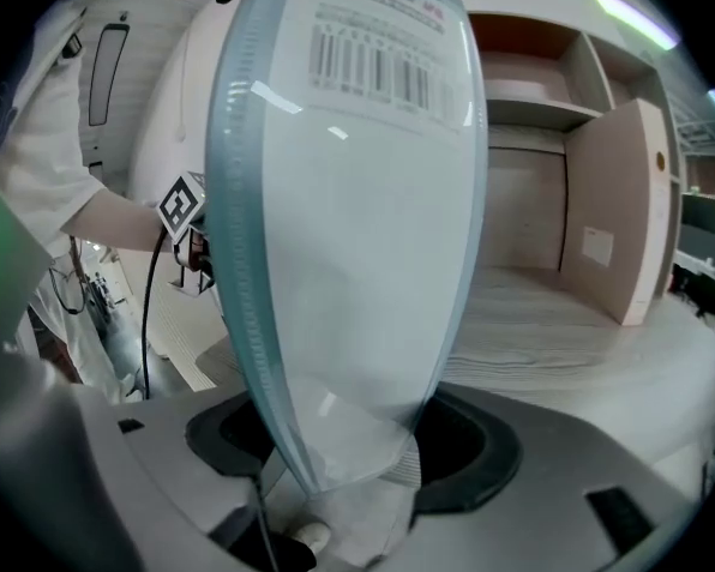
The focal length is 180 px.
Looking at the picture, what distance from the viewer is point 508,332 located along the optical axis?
7.64 inches

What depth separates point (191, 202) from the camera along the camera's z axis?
0.145m

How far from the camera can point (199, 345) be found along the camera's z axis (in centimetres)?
56.4

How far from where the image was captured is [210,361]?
21.0 cm

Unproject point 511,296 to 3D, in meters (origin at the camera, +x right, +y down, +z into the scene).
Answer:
(0.268, 0.018, 0.263)

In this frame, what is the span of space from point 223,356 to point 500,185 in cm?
63.2

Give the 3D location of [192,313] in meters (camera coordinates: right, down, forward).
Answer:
(-0.626, 0.103, 0.539)

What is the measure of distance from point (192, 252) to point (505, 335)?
398mm

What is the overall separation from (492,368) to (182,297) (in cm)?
84.6

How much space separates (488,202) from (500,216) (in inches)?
1.75

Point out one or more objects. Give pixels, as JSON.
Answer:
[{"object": "black cable", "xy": [144, 320]}, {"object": "barcode label", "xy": [377, 62]}, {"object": "file box", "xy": [359, 226]}, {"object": "grey wooden shelf", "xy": [563, 333]}, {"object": "upright divider", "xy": [629, 214]}]

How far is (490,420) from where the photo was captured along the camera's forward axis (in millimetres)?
43

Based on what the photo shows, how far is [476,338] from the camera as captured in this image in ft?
0.654

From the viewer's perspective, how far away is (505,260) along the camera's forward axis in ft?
1.258

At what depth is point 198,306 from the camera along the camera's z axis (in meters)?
0.567

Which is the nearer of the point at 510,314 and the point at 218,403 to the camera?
the point at 218,403
